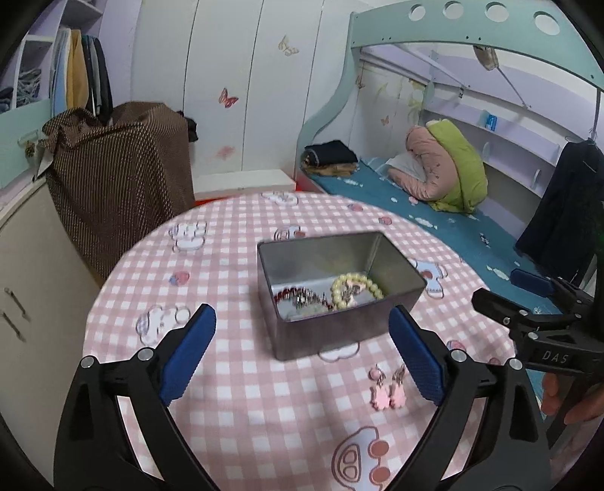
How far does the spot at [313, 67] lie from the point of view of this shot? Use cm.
~119.4 centimeters

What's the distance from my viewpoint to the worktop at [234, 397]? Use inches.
~6.1 inches

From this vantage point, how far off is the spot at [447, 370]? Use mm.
~61 millimeters

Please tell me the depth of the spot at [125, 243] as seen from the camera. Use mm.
~654 millimeters

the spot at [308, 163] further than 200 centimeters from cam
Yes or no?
no

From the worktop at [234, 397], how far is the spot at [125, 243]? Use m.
~0.772 meters

